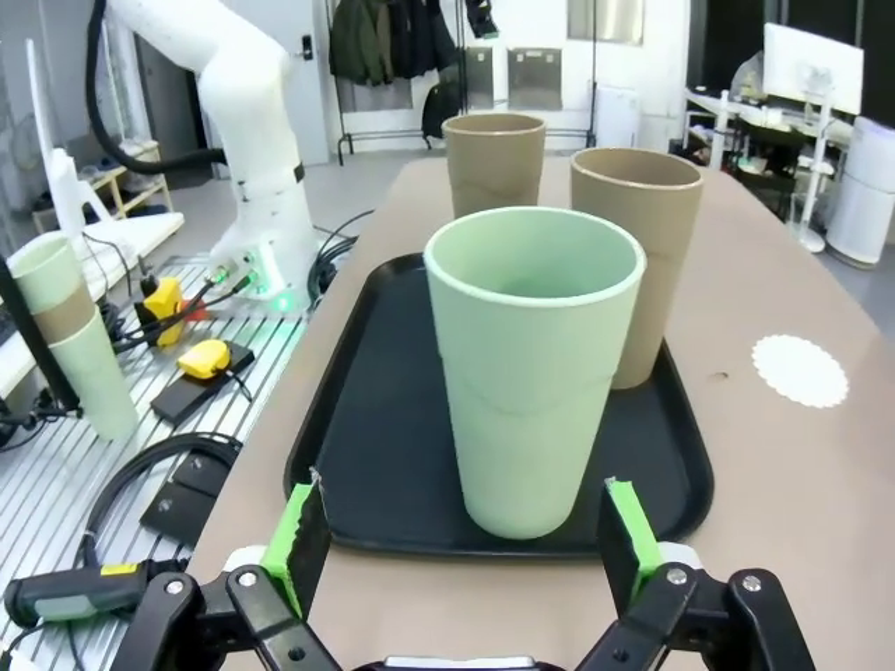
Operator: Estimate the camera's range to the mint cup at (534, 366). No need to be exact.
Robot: 0.18 meters
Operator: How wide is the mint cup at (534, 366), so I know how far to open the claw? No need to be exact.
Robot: 0.07 meters
